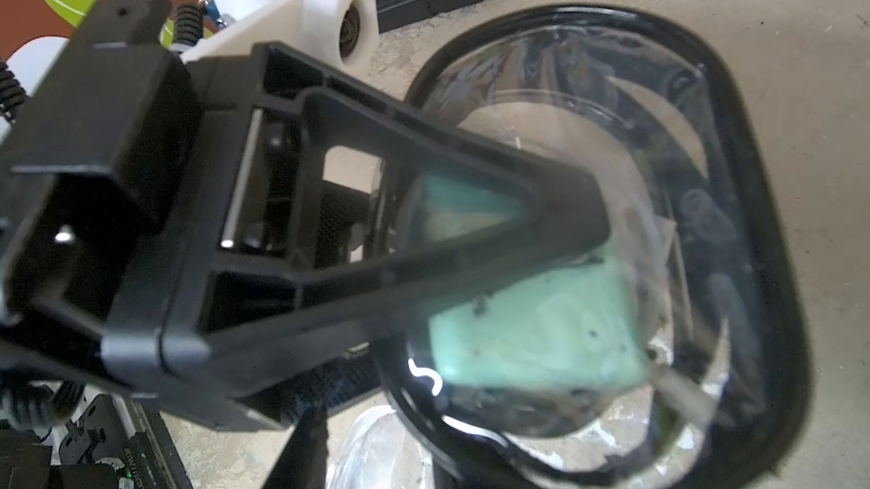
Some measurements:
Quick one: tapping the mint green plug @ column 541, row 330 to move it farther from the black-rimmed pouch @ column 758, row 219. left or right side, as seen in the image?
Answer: right
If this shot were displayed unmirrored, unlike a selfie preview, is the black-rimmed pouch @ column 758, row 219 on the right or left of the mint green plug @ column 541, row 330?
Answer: right
